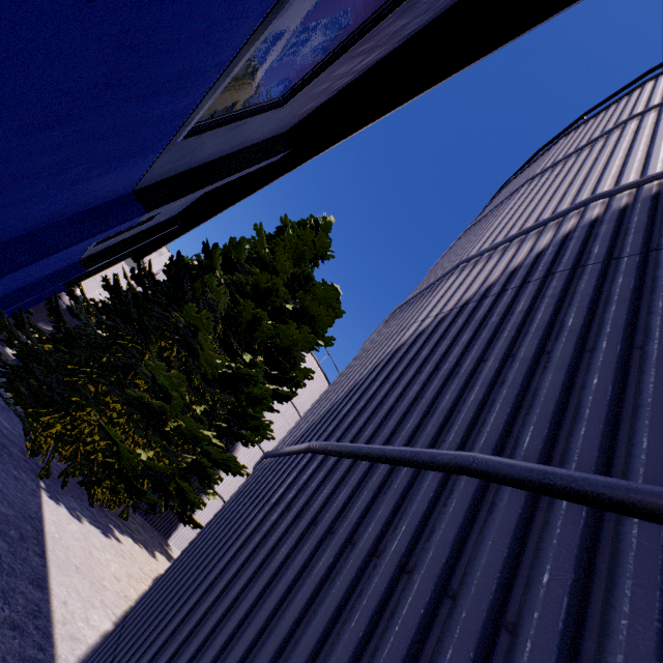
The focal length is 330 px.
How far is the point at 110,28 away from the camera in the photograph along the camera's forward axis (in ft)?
7.45

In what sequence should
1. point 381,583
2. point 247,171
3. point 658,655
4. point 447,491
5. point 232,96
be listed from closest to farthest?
1. point 658,655
2. point 381,583
3. point 447,491
4. point 232,96
5. point 247,171

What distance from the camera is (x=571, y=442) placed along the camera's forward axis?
131cm

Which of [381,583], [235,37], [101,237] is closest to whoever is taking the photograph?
[381,583]

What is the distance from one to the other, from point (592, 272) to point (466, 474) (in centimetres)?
169

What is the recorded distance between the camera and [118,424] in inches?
367

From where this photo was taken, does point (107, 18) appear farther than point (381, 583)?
Yes

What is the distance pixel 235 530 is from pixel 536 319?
2.59 metres

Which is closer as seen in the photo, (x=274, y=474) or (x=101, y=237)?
(x=274, y=474)

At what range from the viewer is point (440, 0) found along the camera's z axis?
5.43m

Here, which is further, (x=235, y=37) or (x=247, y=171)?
(x=247, y=171)

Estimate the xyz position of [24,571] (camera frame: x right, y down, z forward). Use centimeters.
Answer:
(-414, 323, 447)

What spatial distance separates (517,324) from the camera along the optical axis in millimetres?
2197

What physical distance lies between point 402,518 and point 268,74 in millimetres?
6092

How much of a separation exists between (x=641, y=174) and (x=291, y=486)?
13.5 feet

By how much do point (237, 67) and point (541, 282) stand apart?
4091mm

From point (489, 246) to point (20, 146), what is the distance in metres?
4.98

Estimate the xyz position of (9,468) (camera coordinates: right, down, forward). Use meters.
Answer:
(-6.74, 2.87, 6.94)

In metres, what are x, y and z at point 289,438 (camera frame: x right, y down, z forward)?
(-0.47, 1.21, 3.74)

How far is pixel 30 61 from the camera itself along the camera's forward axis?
2188 millimetres

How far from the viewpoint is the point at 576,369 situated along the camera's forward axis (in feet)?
5.24

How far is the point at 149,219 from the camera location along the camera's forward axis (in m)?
14.0

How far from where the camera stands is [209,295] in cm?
1105
